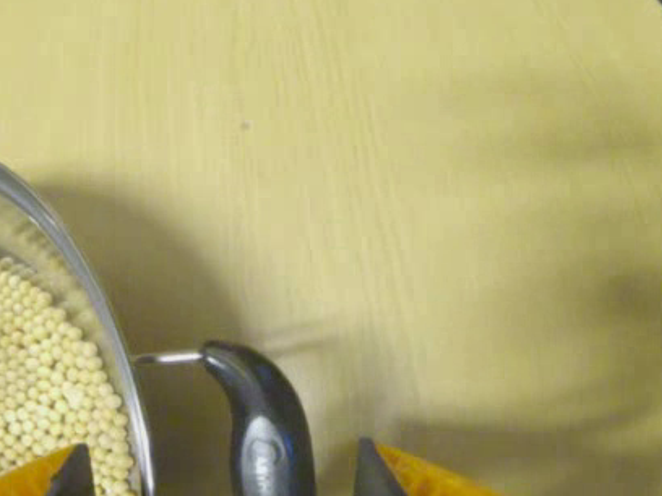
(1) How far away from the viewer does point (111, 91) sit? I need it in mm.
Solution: 258 mm
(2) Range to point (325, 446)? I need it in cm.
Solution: 19.3 cm
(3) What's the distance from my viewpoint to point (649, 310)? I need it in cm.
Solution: 20.1 cm
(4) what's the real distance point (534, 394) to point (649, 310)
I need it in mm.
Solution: 70 mm
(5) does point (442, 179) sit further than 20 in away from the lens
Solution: no
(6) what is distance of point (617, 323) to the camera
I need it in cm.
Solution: 20.0 cm
